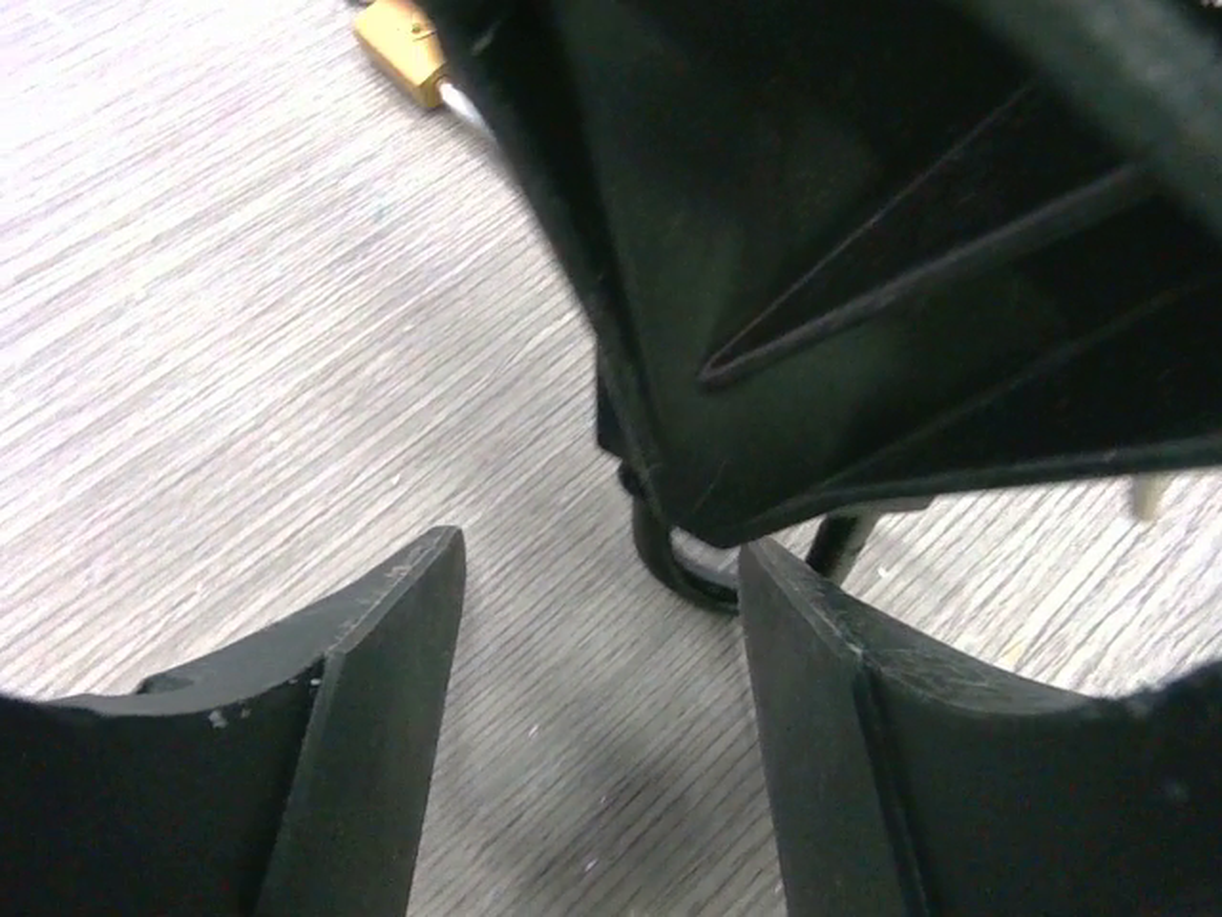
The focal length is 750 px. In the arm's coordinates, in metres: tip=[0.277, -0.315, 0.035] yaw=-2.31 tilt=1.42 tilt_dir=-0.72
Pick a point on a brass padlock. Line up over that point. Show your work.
Brass padlock: at (398, 42)
Where the gripper would land: (605, 581)
Offset right in the picture ≈ -0.069 m
Offset up in the picture ≈ 0.177 m
Picture right, in the arm's axes = (cos(yaw), sin(yaw)) = (cos(-2.31), sin(-2.31)) = (-0.674, -0.739)
Picture up, in the arm's axes = (-sin(yaw), cos(yaw)) = (0.739, -0.674)
Move = offset right * picture right + offset up * picture up = -0.069 * (-0.674, -0.739) + 0.177 * (0.739, -0.674) = (0.177, -0.068) m
New position = tip + move = (0.277, -0.315) + (0.177, -0.068) = (0.454, -0.383) m
Length of the move = sqrt(0.177^2 + (-0.068)^2) = 0.190 m
Lined up to begin with (within 0.02 m)? 0.190 >= 0.02, so no
